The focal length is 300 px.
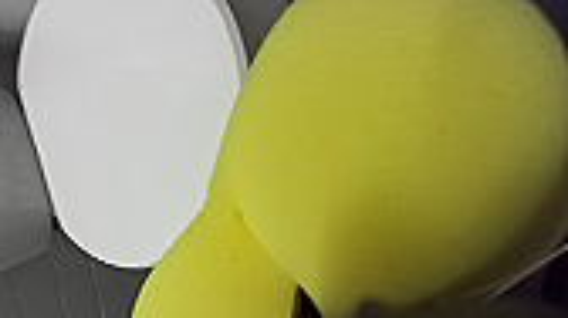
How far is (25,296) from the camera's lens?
2.231 ft

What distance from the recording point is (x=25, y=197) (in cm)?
54.2

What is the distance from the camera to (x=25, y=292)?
68.0 centimetres

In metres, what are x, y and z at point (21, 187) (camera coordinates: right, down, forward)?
(-0.467, 0.048, 0.539)

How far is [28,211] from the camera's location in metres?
0.55

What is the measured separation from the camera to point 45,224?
0.57 metres

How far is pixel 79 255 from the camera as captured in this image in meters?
0.78

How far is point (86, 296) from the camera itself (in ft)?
2.55

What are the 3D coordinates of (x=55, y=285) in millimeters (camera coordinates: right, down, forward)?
(-547, 309, 728)

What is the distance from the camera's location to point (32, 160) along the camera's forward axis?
0.55 m

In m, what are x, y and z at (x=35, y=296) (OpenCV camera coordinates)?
(-0.571, 0.319, 0.695)

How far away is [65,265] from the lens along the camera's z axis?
2.455 ft
